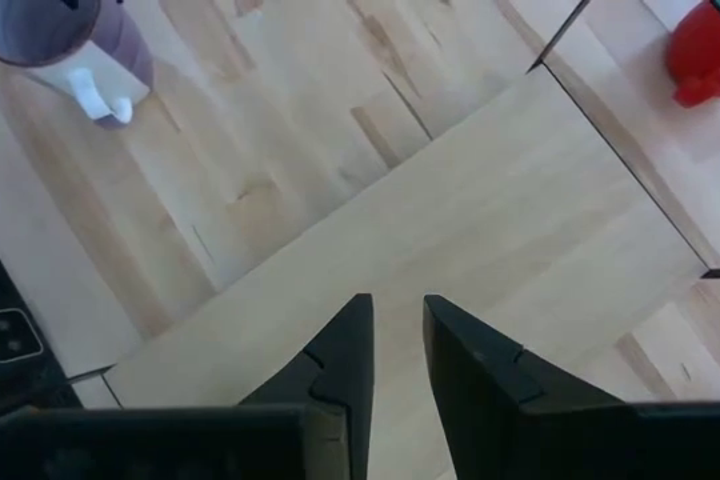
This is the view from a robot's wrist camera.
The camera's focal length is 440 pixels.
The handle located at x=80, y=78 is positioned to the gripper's left.
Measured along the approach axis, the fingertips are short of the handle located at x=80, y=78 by 0.217 m.
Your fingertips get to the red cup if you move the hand 0.238 m to the right, 0.062 m up and 0.233 m forward.
